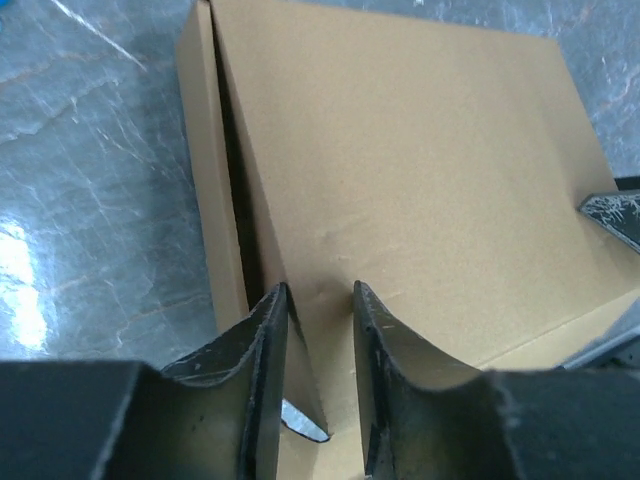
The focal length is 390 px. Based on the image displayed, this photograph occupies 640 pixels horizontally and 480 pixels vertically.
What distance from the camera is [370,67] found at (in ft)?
0.611

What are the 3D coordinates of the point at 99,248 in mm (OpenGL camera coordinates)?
(-119, -4, -204)

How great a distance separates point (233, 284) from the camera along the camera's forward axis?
0.168 meters

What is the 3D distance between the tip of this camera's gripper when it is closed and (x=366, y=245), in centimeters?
2.7

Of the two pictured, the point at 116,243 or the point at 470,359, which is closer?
the point at 470,359

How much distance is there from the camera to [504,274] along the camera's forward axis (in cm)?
19.2

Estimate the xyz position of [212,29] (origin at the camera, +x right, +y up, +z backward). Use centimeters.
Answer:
(-4.7, 8.8, -16.2)

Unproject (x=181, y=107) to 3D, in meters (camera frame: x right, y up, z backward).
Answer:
(-0.081, 0.075, -0.219)

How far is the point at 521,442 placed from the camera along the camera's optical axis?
0.099ft

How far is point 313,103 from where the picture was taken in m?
0.167

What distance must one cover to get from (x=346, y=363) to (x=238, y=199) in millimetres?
80

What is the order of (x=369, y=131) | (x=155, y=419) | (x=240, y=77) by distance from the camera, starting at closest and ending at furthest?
(x=155, y=419), (x=240, y=77), (x=369, y=131)

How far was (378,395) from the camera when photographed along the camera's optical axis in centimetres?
7.2

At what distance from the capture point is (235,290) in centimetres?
16.7

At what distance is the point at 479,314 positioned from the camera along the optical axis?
179mm

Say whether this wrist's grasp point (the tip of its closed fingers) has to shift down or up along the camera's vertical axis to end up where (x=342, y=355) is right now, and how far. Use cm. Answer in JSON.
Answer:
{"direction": "down", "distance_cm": 2.3}

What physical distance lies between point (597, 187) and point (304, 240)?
0.210 metres

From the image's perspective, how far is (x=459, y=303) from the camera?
0.575 feet

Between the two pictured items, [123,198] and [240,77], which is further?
[123,198]

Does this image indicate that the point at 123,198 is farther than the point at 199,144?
Yes

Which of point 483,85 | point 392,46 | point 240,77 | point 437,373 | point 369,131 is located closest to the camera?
point 437,373

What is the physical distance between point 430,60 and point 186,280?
0.597 feet

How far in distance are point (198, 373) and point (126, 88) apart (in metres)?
0.192

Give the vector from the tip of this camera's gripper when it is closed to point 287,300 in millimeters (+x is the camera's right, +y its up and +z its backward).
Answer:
(-12, -2, 9)

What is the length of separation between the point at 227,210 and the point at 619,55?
19.91 inches

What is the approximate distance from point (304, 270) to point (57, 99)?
0.155 metres

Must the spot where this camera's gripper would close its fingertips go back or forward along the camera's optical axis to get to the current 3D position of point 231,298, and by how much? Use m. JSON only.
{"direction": "forward", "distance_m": 0.025}
